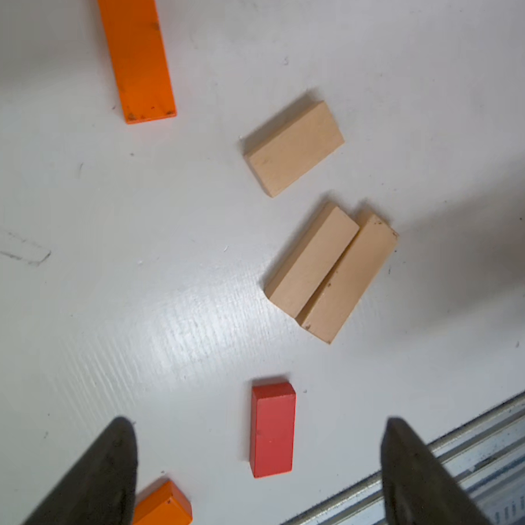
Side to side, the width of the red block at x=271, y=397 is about 0.031m.
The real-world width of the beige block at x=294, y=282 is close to 0.028m.
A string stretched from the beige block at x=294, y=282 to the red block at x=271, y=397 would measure 0.080m.
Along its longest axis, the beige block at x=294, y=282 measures 0.073m.
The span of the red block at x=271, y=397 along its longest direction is 0.064m.
